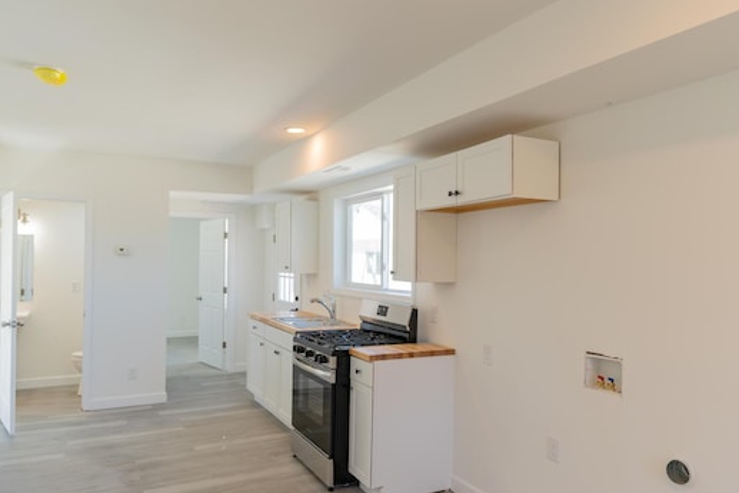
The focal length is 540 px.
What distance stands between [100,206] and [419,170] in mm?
3634

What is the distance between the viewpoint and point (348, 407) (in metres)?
3.51

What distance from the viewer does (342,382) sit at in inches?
139

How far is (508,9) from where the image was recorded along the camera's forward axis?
2283mm

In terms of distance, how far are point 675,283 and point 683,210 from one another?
306 mm

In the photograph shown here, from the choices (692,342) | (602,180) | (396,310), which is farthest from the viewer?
(396,310)

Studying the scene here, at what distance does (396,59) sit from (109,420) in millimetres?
4232

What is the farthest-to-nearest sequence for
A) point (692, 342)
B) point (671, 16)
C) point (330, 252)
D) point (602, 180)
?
point (330, 252)
point (602, 180)
point (692, 342)
point (671, 16)

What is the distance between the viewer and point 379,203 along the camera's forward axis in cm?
476

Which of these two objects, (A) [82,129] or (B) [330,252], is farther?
(B) [330,252]

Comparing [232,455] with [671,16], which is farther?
[232,455]

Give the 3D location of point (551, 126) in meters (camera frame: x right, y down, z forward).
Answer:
(0.97, -0.64, 2.86)

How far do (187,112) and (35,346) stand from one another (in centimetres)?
406

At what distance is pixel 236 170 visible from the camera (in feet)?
20.2

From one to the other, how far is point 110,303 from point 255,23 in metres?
3.95

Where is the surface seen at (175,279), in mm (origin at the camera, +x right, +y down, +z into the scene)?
(-3526, 599, 9873)

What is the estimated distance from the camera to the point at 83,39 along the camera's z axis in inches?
106

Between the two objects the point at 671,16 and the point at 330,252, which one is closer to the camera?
the point at 671,16

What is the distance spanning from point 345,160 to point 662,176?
7.43 ft

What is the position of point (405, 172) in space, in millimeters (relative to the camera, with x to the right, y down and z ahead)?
(241, -497, 3613)

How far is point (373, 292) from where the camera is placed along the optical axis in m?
4.74

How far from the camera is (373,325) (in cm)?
432

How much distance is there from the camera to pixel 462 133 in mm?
3106
